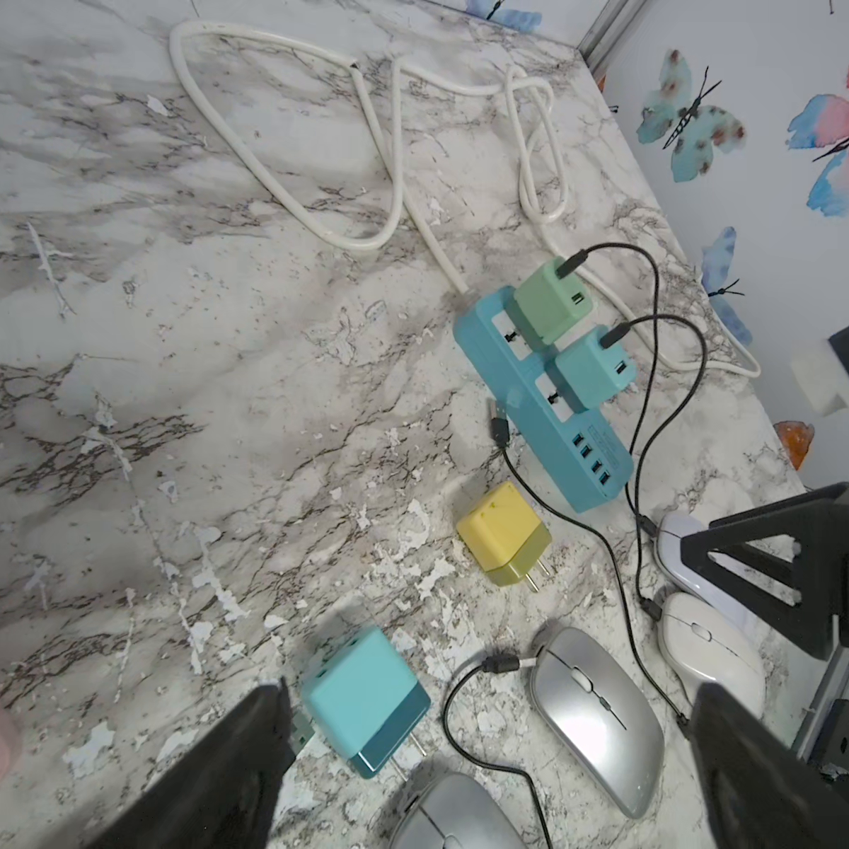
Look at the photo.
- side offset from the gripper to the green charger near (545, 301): 4.2 centimeters to the right.
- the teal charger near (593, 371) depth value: 31.3 centimeters.
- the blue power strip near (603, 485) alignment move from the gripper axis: 8.6 centimeters to the right and 9.3 centimeters down.
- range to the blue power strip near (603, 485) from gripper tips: 25.3 centimeters.
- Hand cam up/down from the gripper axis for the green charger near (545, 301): Up.
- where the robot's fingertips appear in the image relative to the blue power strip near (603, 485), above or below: Below.
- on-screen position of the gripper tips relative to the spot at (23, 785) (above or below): Above.
